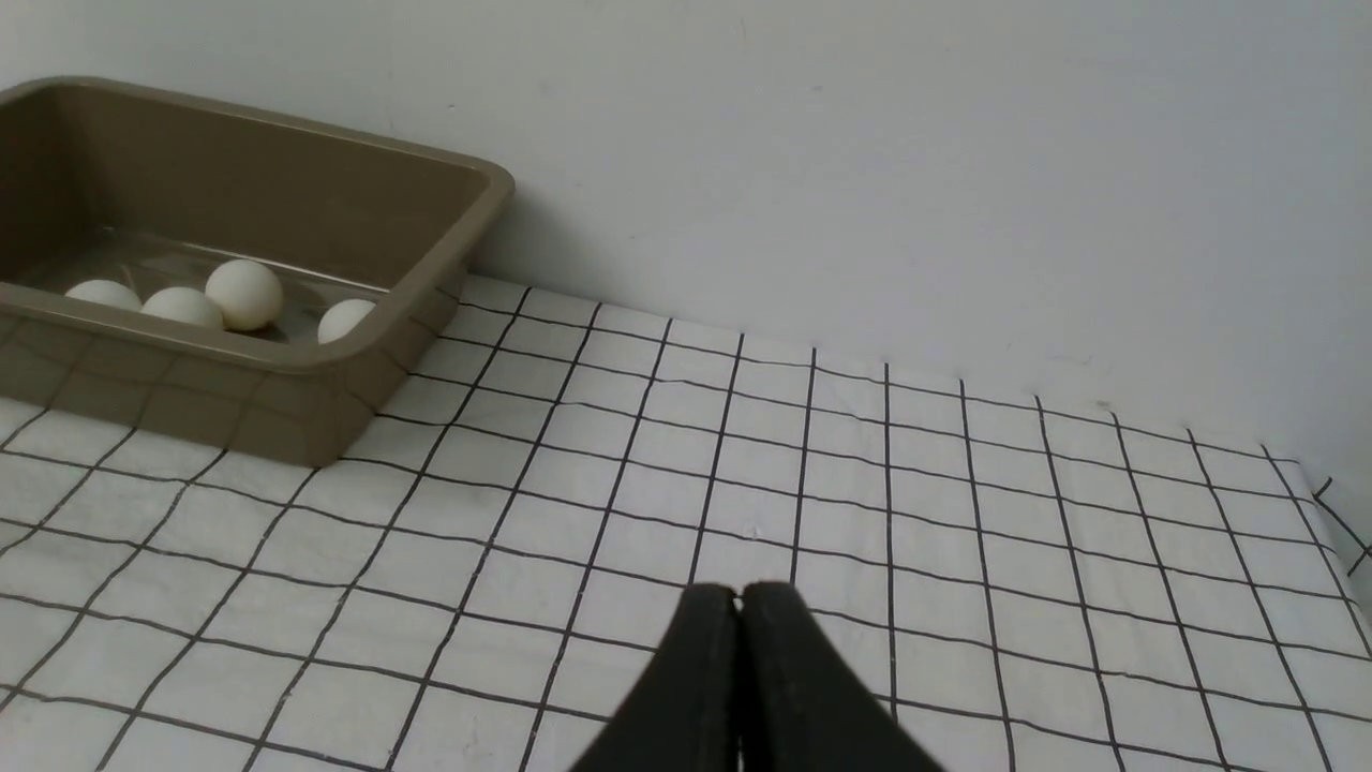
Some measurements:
Query: What is the depth value of the table tennis ball @ (244, 293)? (Unit: inches) Round it. Just the number.
Result: 21
Query: 0.68 inches of clearance, enough for the table tennis ball @ (244, 293)?
Result: no
